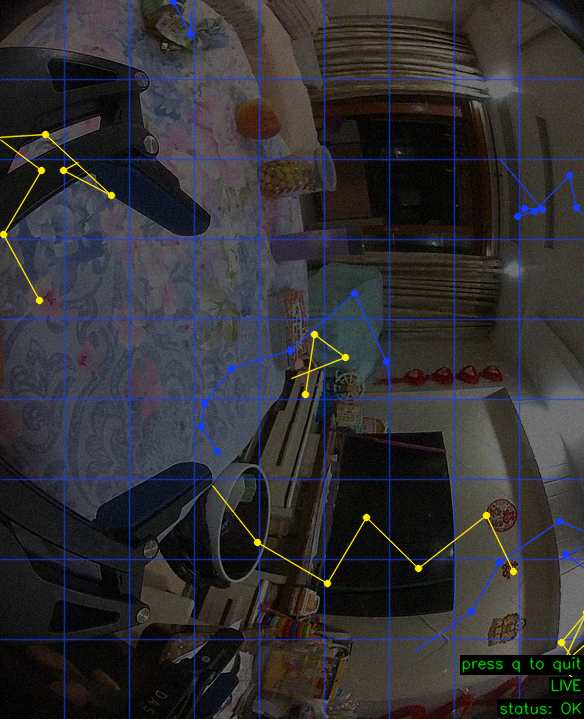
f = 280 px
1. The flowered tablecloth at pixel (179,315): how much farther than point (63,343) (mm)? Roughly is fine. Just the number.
137
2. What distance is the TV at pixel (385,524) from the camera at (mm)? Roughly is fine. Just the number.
1199
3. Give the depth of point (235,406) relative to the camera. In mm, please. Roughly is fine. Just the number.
400
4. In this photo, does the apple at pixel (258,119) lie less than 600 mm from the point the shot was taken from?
yes
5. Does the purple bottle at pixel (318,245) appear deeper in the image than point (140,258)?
yes
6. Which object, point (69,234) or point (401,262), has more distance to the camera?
point (401,262)
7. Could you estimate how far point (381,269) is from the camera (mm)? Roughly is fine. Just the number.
2647
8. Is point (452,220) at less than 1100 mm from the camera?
no
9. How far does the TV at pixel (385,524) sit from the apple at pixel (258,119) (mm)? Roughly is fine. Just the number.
1698
